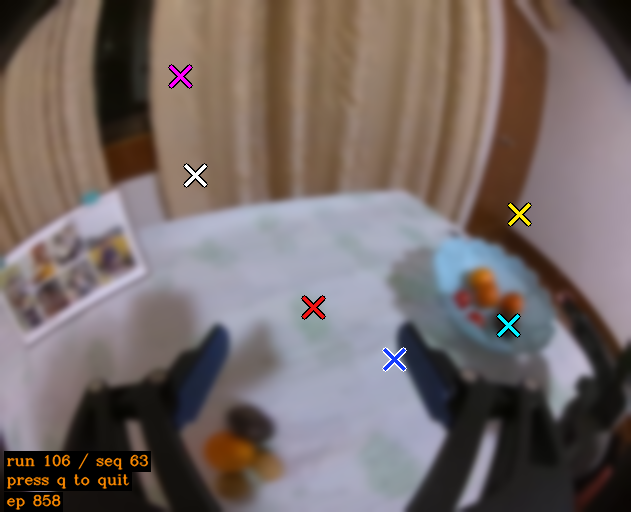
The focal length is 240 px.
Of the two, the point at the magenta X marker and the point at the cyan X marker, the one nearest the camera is the point at the cyan X marker.
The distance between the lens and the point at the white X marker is 22.3 in.
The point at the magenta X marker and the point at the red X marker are 23.1 in apart.
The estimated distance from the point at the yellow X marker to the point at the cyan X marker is 93.1 in.
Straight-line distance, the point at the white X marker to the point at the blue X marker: 24.4 in.
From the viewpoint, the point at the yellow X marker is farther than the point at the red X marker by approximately 56.1 in.
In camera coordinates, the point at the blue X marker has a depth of 9.2 in.
